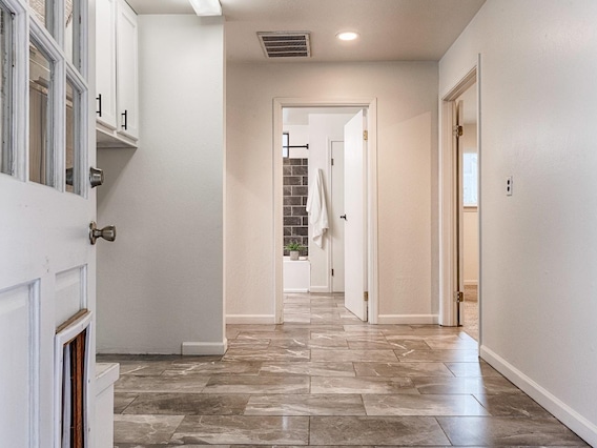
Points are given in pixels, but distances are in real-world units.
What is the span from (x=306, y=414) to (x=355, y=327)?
81.4 inches

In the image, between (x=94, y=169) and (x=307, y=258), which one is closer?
(x=94, y=169)

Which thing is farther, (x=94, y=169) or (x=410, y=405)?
(x=410, y=405)

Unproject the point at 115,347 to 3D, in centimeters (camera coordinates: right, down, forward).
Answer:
(-122, 82, 344)

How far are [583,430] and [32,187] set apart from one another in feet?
6.94

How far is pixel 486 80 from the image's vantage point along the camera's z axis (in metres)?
3.25

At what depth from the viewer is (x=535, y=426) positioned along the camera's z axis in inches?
84.0

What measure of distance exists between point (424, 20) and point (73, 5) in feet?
9.73

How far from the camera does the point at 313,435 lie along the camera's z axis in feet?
6.71

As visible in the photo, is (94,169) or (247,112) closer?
(94,169)

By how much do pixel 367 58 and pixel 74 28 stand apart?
11.7ft

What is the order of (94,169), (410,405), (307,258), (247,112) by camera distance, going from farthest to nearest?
(307,258) → (247,112) → (410,405) → (94,169)

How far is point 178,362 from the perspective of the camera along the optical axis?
3.24 metres

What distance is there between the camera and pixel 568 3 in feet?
7.15

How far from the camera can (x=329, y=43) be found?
395 cm

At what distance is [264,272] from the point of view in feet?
14.4

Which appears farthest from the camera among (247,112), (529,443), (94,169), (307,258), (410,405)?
(307,258)

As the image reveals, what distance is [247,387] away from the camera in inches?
106

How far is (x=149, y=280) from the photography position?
3.45 metres

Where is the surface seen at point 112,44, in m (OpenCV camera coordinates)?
(-1.07, -1.03, 2.97)

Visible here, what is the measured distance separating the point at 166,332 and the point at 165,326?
4 centimetres

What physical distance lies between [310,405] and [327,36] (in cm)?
264

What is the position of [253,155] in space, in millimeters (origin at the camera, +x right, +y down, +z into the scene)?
(-381, -588, 4401)
